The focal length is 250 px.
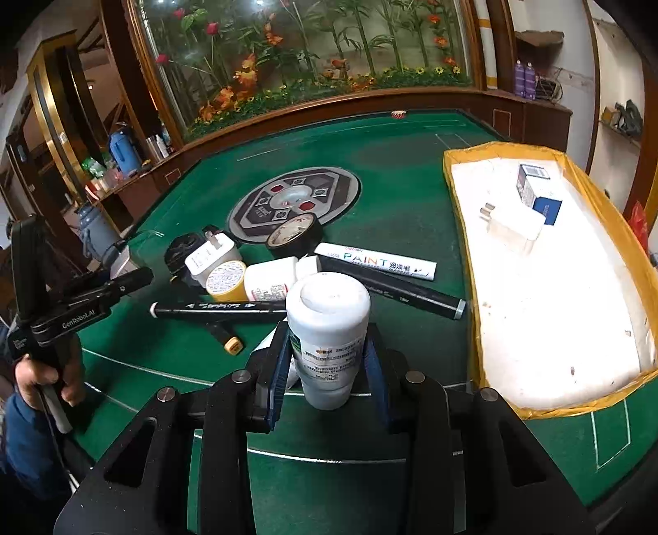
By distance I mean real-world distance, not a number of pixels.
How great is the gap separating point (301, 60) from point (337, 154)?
105.7 centimetres

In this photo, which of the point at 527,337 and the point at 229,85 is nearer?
the point at 527,337

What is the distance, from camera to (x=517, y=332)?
142 mm

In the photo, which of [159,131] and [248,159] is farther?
[159,131]

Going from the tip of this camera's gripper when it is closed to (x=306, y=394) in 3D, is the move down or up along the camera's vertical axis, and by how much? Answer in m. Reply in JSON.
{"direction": "down", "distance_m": 0.035}

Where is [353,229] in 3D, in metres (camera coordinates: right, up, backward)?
(0.029, 0.043, -0.270)

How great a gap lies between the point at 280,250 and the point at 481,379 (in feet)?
0.644

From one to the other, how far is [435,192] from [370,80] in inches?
47.16

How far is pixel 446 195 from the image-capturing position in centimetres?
27.9

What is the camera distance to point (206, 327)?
0.200 meters

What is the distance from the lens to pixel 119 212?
1481 mm

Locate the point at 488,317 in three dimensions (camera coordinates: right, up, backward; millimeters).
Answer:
(120, -35, -159)

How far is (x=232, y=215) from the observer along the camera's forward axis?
36.1 centimetres

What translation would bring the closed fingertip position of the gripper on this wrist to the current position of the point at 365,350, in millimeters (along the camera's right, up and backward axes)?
(17, 0, 18)

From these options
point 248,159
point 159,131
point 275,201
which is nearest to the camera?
point 275,201

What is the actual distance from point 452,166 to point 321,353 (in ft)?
0.960

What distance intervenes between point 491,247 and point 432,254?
0.059 m

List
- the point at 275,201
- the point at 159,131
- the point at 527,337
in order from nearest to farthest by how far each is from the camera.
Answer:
the point at 527,337, the point at 275,201, the point at 159,131

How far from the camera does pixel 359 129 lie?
52.4 cm

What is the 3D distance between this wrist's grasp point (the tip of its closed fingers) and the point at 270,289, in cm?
8.5

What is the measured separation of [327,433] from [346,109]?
132.1cm

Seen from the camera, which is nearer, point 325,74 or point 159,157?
point 325,74

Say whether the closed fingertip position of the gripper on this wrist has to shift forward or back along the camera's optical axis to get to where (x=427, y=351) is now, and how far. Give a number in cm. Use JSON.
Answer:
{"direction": "forward", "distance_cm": 2.9}

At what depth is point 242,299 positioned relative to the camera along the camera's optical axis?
20.7 cm

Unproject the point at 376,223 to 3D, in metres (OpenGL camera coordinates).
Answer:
(0.054, 0.050, -0.268)

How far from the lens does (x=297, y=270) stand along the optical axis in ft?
0.656

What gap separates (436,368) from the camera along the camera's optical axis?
148 millimetres
